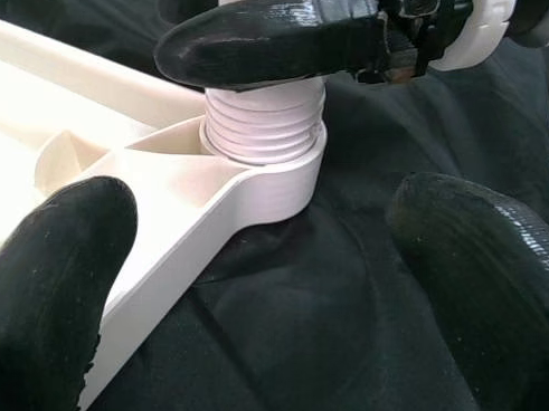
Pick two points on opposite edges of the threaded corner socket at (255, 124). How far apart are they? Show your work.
True size ≈ 5.5 cm
Endpoints: (200, 130), (321, 118)
Size in the image = sqrt((321 - 200)^2 + (130 - 118)^2) = 122 px
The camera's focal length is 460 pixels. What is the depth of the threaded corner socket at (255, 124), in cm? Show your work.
Distance = focal length * true size / size in the image = 460 * 5.5 / 122 = 20.7 cm
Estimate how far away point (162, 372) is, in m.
0.178
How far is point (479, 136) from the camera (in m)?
0.266
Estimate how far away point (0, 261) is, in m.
0.066
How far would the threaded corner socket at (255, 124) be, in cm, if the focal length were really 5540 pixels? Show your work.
Distance = focal length * true size / size in the image = 5540 * 5.5 / 122 = 249.8 cm
